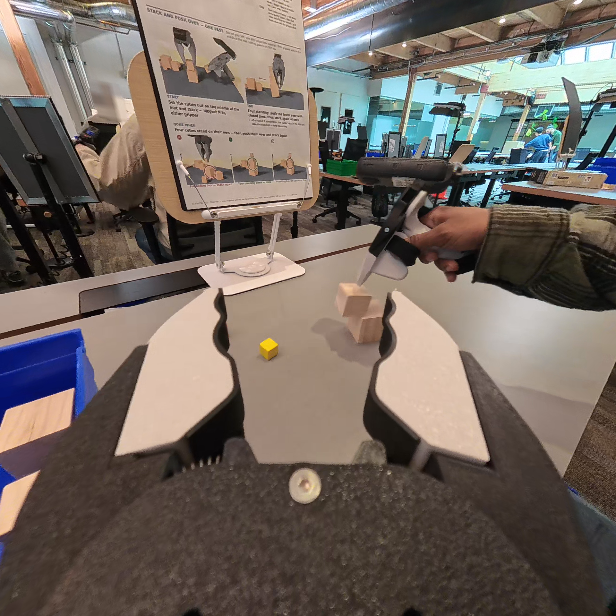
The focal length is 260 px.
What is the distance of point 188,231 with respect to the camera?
121.1 cm

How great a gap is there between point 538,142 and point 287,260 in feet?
22.329

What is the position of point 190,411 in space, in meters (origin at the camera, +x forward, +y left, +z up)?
(0.066, 0.030, -0.027)

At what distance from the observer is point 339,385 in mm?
350

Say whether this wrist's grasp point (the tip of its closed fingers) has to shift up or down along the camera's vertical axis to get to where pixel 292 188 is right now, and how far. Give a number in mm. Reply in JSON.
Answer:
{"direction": "up", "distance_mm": 250}

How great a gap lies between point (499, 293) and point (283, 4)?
702 mm

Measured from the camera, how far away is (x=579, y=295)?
262mm

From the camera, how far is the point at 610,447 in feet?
3.493

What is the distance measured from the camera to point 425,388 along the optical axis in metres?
0.074

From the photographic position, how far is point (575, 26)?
451.4 centimetres

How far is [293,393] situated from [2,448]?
0.264 m

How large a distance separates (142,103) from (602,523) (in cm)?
89.0

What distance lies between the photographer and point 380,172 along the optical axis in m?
0.341

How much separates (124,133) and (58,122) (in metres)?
0.283

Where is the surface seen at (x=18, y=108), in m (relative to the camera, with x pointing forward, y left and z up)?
(0.765, 0.857, 0.590)

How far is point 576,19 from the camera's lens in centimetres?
451.9

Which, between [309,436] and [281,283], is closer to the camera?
[309,436]

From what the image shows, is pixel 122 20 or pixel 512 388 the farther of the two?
pixel 122 20

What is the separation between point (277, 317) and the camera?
477 mm

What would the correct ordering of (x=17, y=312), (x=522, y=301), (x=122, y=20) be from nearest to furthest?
(x=17, y=312) < (x=522, y=301) < (x=122, y=20)

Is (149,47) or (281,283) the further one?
(281,283)

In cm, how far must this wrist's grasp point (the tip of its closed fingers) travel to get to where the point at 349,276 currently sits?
50.4

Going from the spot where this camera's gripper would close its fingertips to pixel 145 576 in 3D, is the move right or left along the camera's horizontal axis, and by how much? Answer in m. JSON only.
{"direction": "left", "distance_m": 0.024}

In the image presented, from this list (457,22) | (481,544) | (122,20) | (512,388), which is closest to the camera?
(481,544)

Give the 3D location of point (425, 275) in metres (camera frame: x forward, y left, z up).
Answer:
(0.657, -0.299, 0.084)

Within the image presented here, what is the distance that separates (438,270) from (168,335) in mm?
719

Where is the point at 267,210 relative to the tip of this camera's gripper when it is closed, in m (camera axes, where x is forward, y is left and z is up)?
(0.380, 0.082, 0.187)
